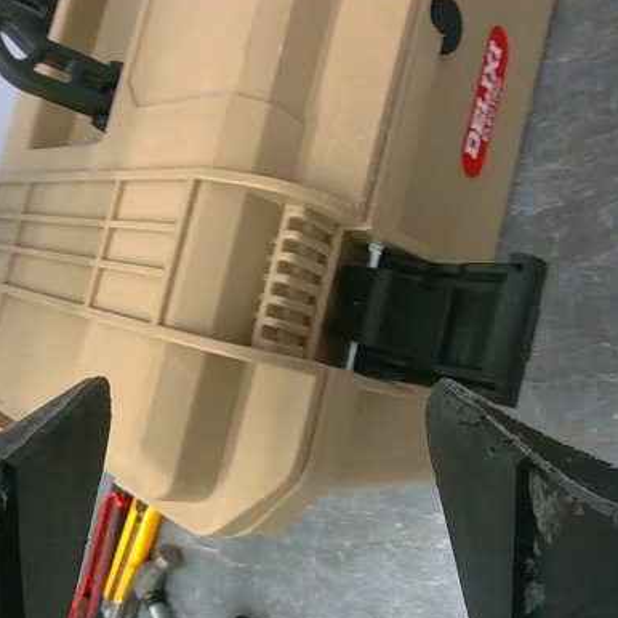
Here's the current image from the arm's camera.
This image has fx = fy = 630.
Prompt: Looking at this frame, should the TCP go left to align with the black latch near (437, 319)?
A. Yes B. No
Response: B.

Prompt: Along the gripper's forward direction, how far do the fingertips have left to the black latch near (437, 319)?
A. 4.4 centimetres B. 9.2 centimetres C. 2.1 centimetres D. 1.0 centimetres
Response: A.

